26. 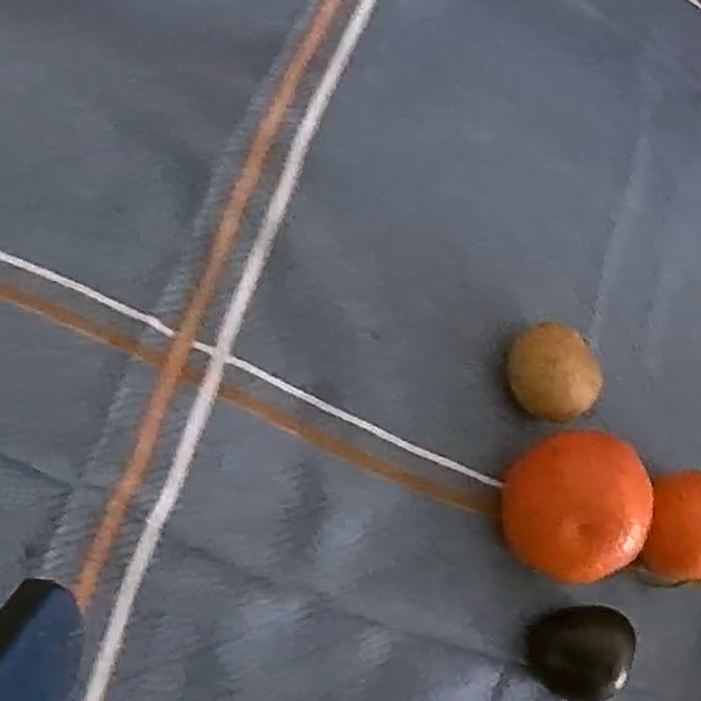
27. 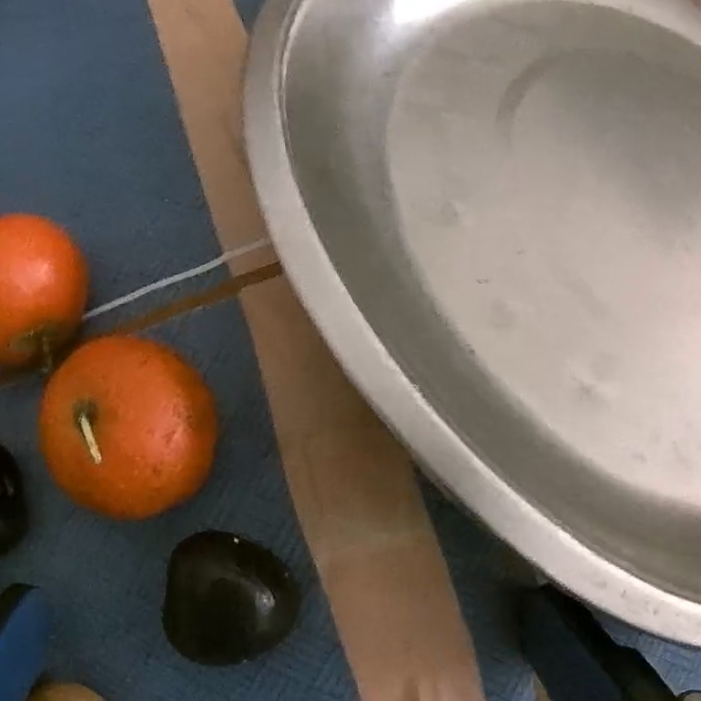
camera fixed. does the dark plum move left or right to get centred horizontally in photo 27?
right
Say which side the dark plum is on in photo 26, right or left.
right
